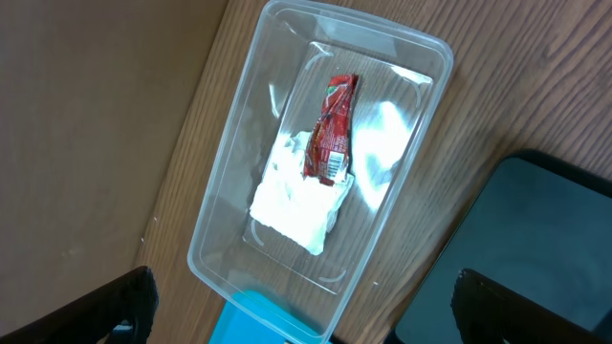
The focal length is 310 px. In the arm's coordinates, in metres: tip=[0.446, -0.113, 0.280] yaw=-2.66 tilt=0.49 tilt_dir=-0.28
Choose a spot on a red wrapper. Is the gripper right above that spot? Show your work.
Red wrapper: pixel (326, 161)
Where the gripper would land: (394, 179)
Error right in the image ≈ -0.072 m
Error up in the image ≈ 0.021 m
Image right, in the arm's axes = (cos(yaw), sin(yaw)) = (cos(-2.66), sin(-2.66)) = (-0.886, -0.463)
Image up, in the arm's axes = (-sin(yaw), cos(yaw)) = (0.463, -0.886)
Move = error right · image right + error up · image up = -0.072 · (-0.886, -0.463) + 0.021 · (0.463, -0.886) = (0.074, 0.015) m
New position = tip + move = (0.446, -0.113) + (0.074, 0.015) = (0.520, -0.098) m
Distance to move = √(0.074² + 0.015²) = 0.076 m
Lined up (within 0.02 m)? 0.076 ≥ 0.02, so no
